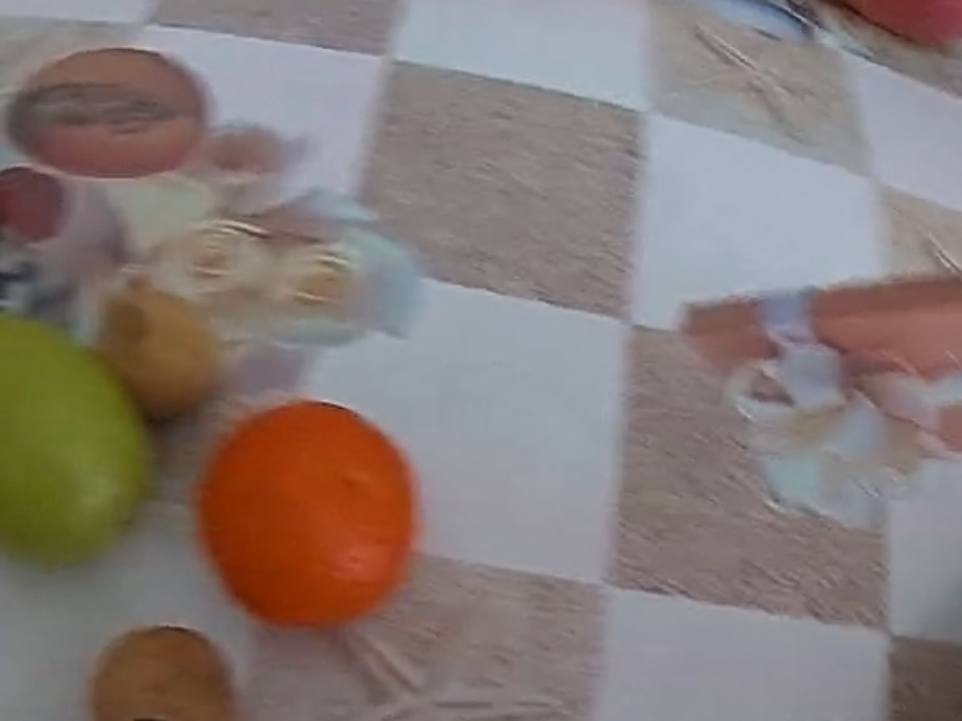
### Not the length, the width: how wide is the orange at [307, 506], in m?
Maybe 0.036 m.

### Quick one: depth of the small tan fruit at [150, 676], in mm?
Looks like 147 mm.

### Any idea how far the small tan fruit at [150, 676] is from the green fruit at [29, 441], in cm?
Looks like 4.4 cm.

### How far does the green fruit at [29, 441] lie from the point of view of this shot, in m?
0.148 m, roughly.

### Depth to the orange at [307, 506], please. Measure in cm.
Maybe 15.4 cm.

